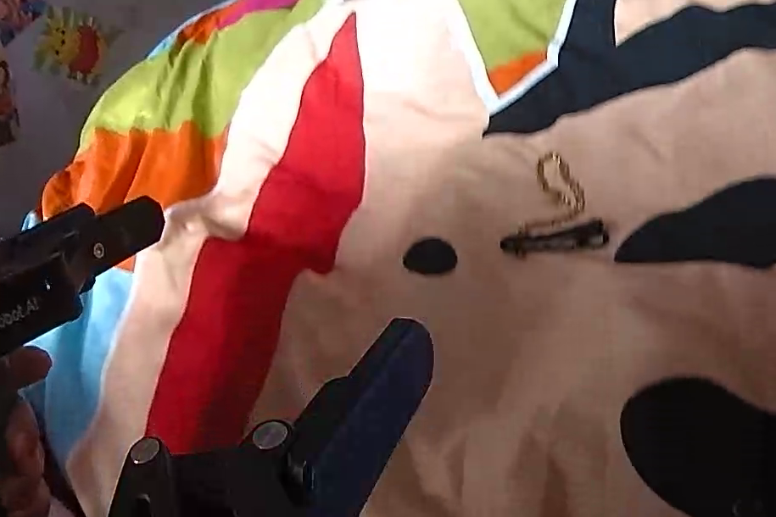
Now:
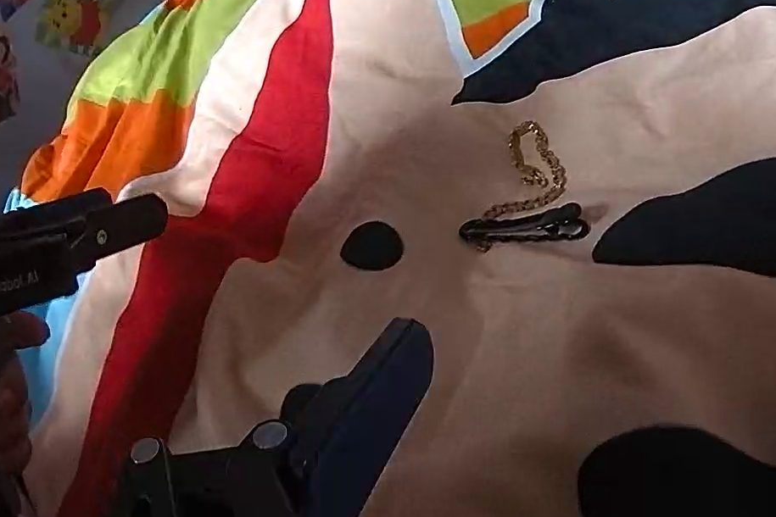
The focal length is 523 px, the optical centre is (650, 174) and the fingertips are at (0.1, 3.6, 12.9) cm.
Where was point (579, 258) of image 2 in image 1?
[603, 262]
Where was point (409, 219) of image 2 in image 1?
[456, 235]
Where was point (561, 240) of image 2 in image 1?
[587, 248]
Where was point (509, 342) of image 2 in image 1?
[549, 329]
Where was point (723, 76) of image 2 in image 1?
[716, 110]
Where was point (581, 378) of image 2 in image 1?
[612, 353]
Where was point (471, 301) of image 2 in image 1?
[515, 298]
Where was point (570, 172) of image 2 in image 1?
[589, 193]
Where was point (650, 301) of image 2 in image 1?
[663, 292]
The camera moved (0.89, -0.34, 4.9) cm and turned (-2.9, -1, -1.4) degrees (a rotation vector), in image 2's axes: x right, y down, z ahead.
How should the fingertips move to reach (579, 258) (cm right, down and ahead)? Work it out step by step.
Same point in image 1: (603, 262)
Lens distortion: small
With the camera's turn undone = (603, 262) rotated by (2.9, 1, 1.4) degrees = (611, 234)
Parallax in x = 611 - 579 = 32 px
Pixels from centre = 611 - 650 = -39 px
Depth = (focal length * move right - pixels from centre * move ahead) / parallax = (523 * 0.89 - (-39) * 4.9) / 32 = (465.47 - (-191.1)) / 32 = 656.57 / 32 = 20.5 cm
Right of the camera = (x - centre x) * depth / focal length = (579 - 650) * 20.5 / 523 = -2.8 cm
Down from the camera = (y - centre y) * depth / focal length = (258 - 174) * 20.5 / 523 = 3.3 cm
Offset = (right, down, depth) - fingertips = (-2.8, 3.3, 20.5) - (0.1, 3.6, 12.9) = (-2.9, -0.3, 7.6) cm
If I closed now, would that point be between the fingertips? no
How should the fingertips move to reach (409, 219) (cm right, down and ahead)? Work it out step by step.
Same point in image 1: (456, 235)
Lens distortion: too large to triangulate
Depth: about 21.3 cm
Right of the camera: about -10.6 cm
Down from the camera: about 2.0 cm
Offset = (right, down, depth) - fingertips = (-10.6, 2.0, 21.3) - (0.1, 3.6, 12.9) = (-10.7, -1.6, 8.4) cm
If I closed now, would that point be between the fingertips? no
